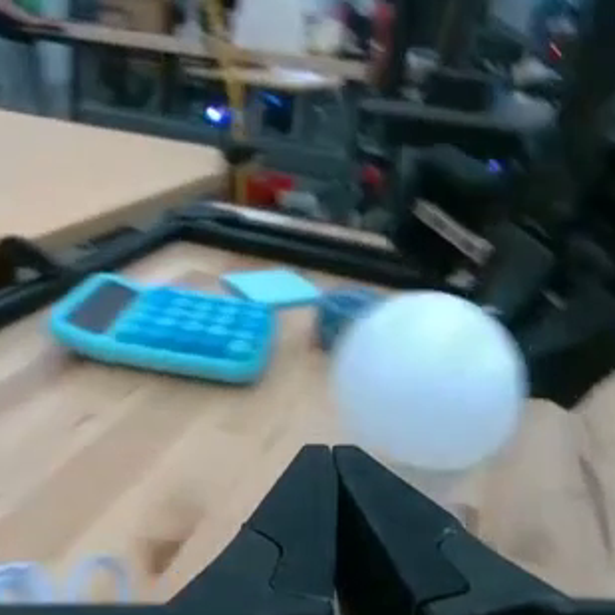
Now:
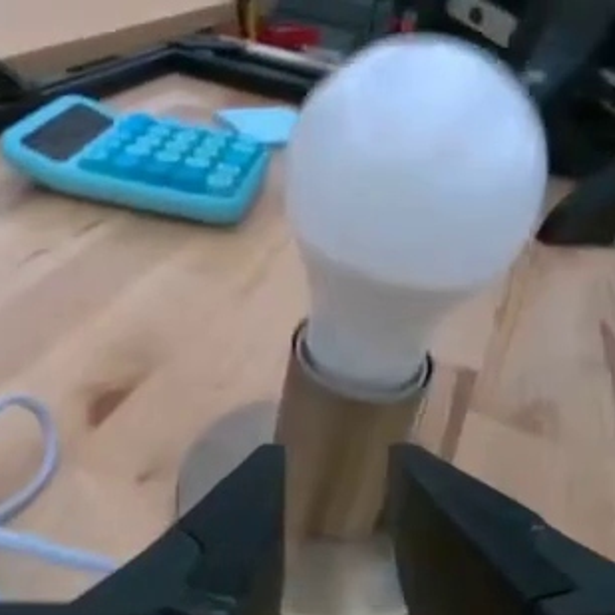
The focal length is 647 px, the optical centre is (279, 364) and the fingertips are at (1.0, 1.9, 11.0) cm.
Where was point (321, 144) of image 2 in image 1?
[361, 372]
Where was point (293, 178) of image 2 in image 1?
[339, 384]
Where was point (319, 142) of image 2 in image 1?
[359, 370]
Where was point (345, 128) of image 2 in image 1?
[378, 362]
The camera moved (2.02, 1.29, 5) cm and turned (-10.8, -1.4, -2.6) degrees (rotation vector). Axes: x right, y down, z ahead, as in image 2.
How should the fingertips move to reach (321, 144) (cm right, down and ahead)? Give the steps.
In image 1: (361, 372)
Lens distortion: small
With the camera's turn undone = (361, 372) rotated by (10.8, 1.4, 2.6) degrees = (381, 253)
Disparity in y = 253 - 144 = 109 px
Pixels from centre = 253 - 364 = -111 px
Depth = (focal length × move down - pixels from centre × move ahead) / disparity = (647 × 1.29 - (-111) × 5) / 109 = (834.63 - (-555)) / 109 = 1389.63 / 109 = 12.7 cm
Right of the camera = (x - centre x) × depth / focal length = (321 - 279) × 12.7 / 647 = 0.8 cm
Down from the camera = (y - centre y) × depth / focal length = (144 - 364) × 12.7 / 647 = -4.3 cm
From the fingertips = (right, down, depth) - fingertips = (0.8, -4.3, 12.7) - (1.0, 1.9, 11.0) = (-0.2, -6.2, 1.7) cm
Would closing now pinch that exact spot? no
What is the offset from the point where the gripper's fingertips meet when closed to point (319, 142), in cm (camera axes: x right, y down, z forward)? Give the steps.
In image 1: (359, 370)
Lens distortion: small
With the camera's turn undone = (359, 370) rotated by (10.8, 1.4, 2.6) degrees = (379, 251)
Disparity in y = 251 - 142 = 109 px
Pixels from centre = 251 - 364 = -113 px
Depth = (focal length × move down - pixels from centre × move ahead) / disparity = (647 × 1.29 - (-113) × 5) / 109 = (834.63 - (-565)) / 109 = 1399.63 / 109 = 12.8 cm
Right of the camera = (x - centre x) × depth / focal length = (319 - 279) × 12.8 / 647 = 0.8 cm
Down from the camera = (y - centre y) × depth / focal length = (142 - 364) × 12.8 / 647 = -4.4 cm
From the fingertips = (right, down, depth) - fingertips = (0.8, -4.4, 12.8) - (1.0, 1.9, 11.0) = (-0.2, -6.3, 1.8) cm
Would closing now pinch that exact spot? no
